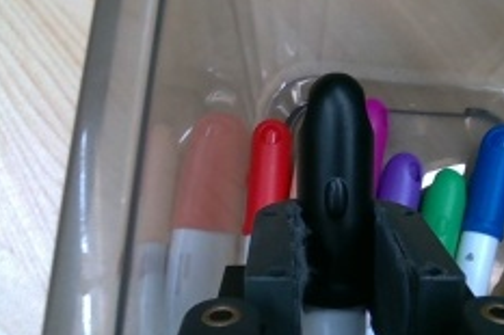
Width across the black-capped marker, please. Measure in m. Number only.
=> 0.016
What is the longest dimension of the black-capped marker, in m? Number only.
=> 0.053
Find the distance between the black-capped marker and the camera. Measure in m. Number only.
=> 0.099
